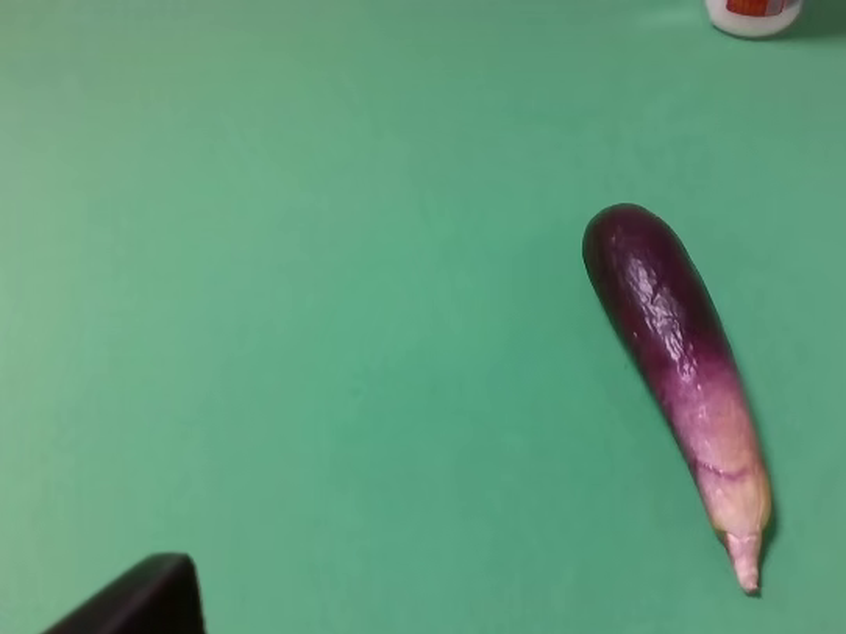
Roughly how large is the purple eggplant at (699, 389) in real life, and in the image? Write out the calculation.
Physical size ≈ 12.4 cm
Edges: (610, 208), (766, 523)
Apparent size = √((766 - 610)² + (523 - 208)²) = 352 px
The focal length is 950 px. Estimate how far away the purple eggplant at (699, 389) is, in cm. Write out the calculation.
Depth = focal length × physical size / apparent size = 950 × 12.4 / 352 = 33.5 cm
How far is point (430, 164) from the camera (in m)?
0.428
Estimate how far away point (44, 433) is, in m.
0.352
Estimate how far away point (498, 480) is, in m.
0.336
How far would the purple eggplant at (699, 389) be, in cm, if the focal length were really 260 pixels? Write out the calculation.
Depth = focal length × physical size / apparent size = 260 × 12.4 / 352 = 9.2 cm
